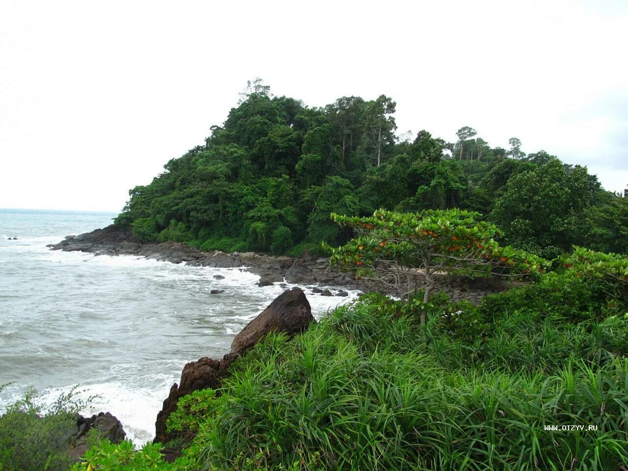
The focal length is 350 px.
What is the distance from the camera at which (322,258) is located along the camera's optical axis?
25.3 metres

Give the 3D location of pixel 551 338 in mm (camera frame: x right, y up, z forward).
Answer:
(3376, -1460, 5027)

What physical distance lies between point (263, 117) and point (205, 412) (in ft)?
108

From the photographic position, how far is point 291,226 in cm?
2855

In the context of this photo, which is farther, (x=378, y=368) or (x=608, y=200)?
(x=608, y=200)

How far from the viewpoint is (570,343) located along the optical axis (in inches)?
189

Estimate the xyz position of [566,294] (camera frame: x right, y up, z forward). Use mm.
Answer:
(4370, -1013, 6117)

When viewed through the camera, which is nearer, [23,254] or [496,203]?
[496,203]

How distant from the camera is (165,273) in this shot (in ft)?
76.2

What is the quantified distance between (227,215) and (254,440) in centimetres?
2789

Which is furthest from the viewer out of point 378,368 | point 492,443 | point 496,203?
point 496,203

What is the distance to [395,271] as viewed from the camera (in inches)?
277

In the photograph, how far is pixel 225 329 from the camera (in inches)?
476

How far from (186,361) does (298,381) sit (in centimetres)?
658

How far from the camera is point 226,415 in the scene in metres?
3.31

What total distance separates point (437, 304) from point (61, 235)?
205 ft

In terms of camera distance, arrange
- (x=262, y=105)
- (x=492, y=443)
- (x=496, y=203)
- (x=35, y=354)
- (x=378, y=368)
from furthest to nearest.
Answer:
(x=262, y=105) > (x=496, y=203) > (x=35, y=354) > (x=378, y=368) > (x=492, y=443)

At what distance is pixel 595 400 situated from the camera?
112 inches

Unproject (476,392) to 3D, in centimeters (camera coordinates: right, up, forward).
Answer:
(141, -136, 308)

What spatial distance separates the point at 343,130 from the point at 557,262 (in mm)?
24588

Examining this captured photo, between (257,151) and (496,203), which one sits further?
(257,151)

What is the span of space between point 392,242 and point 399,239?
13.4 inches

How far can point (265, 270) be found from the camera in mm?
23422
